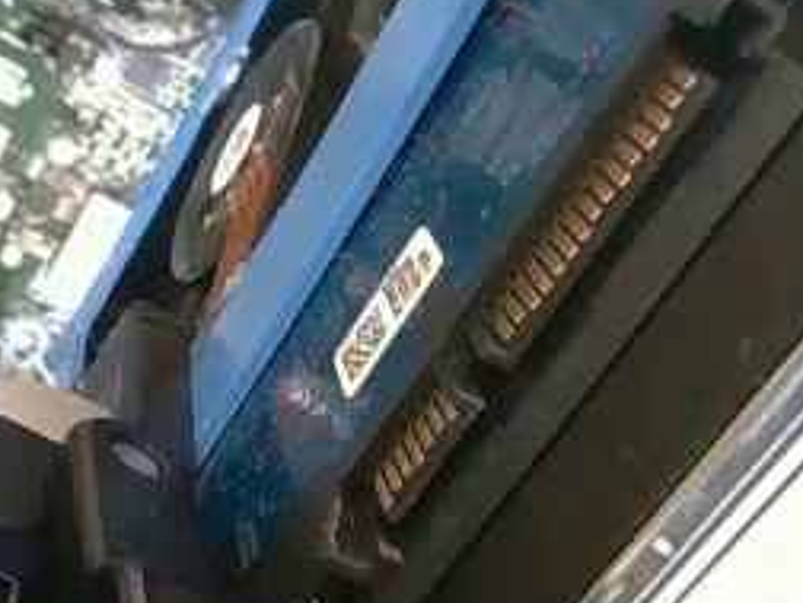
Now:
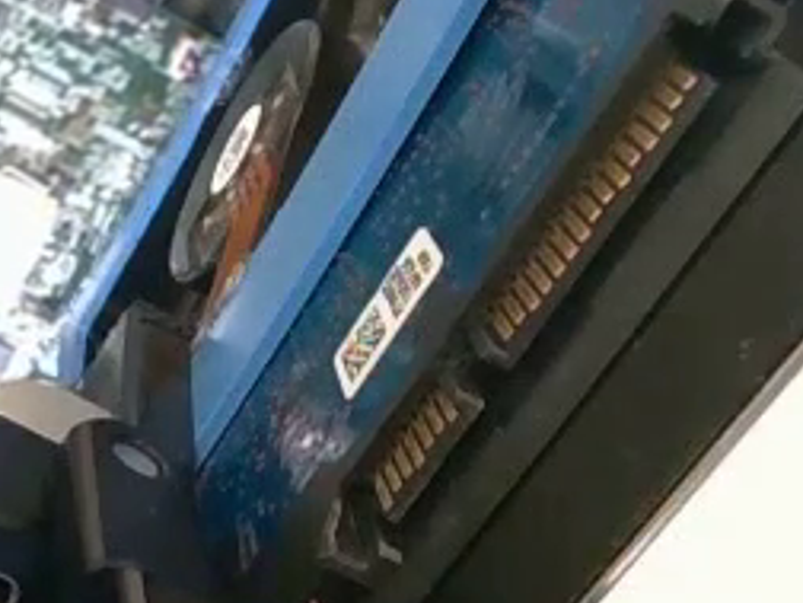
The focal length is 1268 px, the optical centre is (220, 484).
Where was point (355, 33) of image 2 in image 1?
on the gripper
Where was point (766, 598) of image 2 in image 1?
out of view
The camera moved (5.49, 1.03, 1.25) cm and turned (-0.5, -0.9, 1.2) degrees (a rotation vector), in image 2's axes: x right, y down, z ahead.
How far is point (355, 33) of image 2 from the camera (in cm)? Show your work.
In image 1: it moves with the camera, so can't triangulate
Estimated depth: about 14.9 cm
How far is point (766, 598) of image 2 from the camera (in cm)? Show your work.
In image 1: out of view, so can't triangulate
Estimated depth: about 57.1 cm
